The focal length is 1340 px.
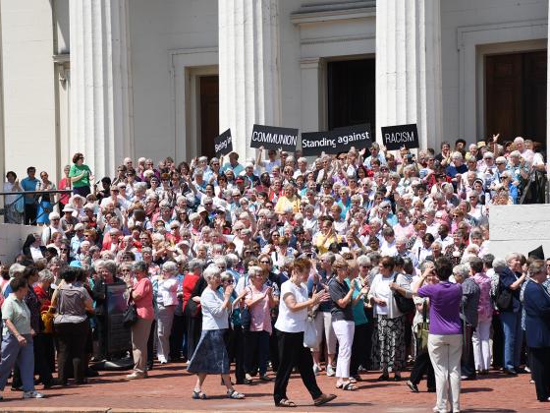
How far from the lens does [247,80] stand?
89.6 ft

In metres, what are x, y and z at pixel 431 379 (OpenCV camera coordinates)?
(1.95, 2.14, 16.61)

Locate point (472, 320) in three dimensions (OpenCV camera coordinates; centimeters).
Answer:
(261, 150, 1762)

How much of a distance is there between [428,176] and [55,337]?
25.1 ft

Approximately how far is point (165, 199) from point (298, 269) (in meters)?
9.16

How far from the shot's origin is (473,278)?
58.2ft

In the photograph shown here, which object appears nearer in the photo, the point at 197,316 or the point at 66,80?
the point at 197,316

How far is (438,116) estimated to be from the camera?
2634 cm

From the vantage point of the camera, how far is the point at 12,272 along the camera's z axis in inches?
693

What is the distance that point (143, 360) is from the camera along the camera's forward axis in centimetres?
1881

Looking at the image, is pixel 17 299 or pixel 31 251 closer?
pixel 17 299

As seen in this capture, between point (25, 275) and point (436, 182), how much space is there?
853 centimetres

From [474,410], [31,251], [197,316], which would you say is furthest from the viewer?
[31,251]

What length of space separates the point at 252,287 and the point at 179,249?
361 cm

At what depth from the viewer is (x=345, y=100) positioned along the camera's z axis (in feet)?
109

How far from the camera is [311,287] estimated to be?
59.2ft

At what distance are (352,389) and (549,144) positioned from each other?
30.1 feet

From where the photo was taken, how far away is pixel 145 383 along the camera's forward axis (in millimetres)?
18263

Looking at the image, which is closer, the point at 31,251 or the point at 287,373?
the point at 287,373

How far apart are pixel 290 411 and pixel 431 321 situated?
1892mm

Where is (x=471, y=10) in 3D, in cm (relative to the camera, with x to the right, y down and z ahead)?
(462, -459, 3133)

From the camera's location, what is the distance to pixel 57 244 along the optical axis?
23.5m

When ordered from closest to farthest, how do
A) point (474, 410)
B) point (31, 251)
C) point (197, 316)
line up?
point (474, 410)
point (197, 316)
point (31, 251)
